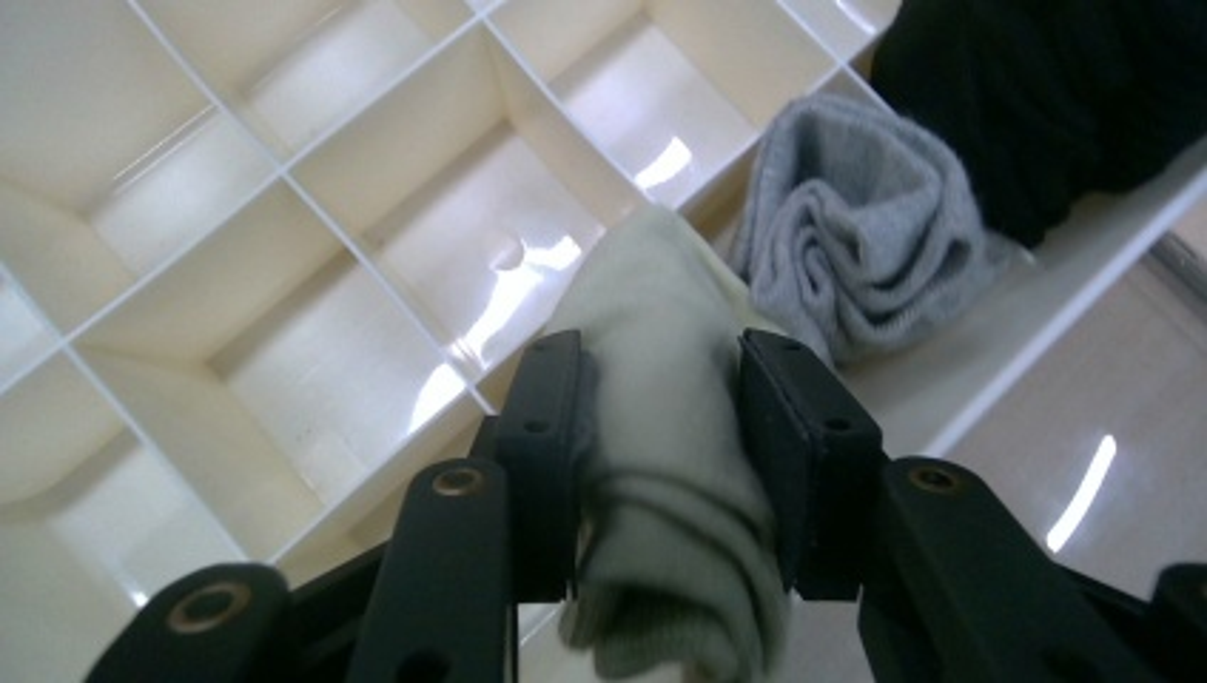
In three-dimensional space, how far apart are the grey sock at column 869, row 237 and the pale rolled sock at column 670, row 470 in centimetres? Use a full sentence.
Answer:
A string stretched from the grey sock at column 869, row 237 to the pale rolled sock at column 670, row 470 would measure 6.1 centimeters.
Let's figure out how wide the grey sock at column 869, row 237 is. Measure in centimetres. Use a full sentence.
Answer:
The grey sock at column 869, row 237 has a width of 5.5 centimeters.
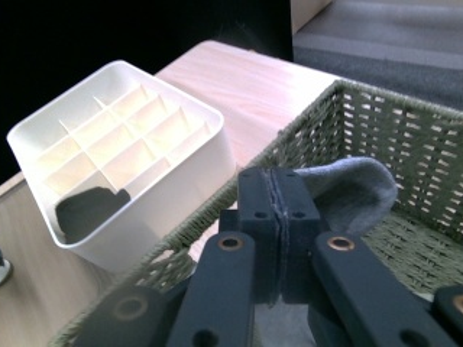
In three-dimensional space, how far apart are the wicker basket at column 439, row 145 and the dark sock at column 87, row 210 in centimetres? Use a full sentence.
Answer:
A string stretched from the wicker basket to the dark sock would measure 28.8 centimeters.
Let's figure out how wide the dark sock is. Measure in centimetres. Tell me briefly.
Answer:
The dark sock has a width of 3.5 centimeters.
